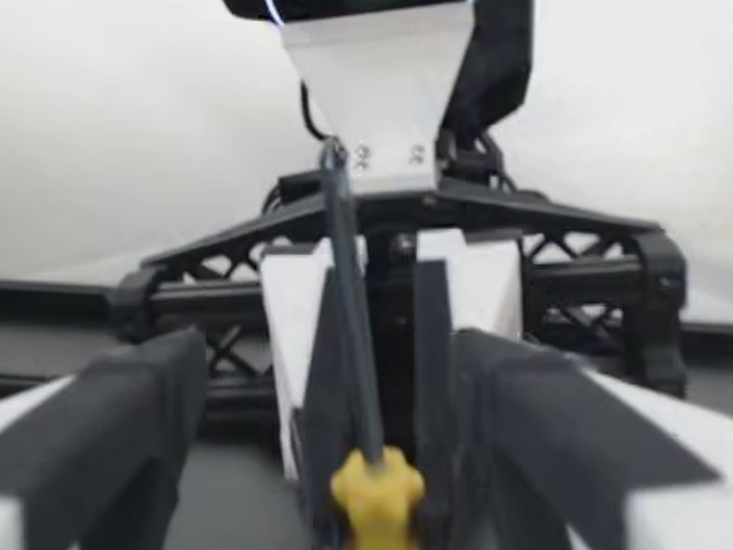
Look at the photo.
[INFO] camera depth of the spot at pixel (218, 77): 84.9 centimetres
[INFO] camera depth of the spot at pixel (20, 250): 88.0 centimetres
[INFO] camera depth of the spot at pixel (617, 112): 83.8 centimetres
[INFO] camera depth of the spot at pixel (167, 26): 83.2 centimetres
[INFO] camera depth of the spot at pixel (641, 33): 81.4 centimetres
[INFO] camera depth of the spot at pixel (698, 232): 85.2 centimetres
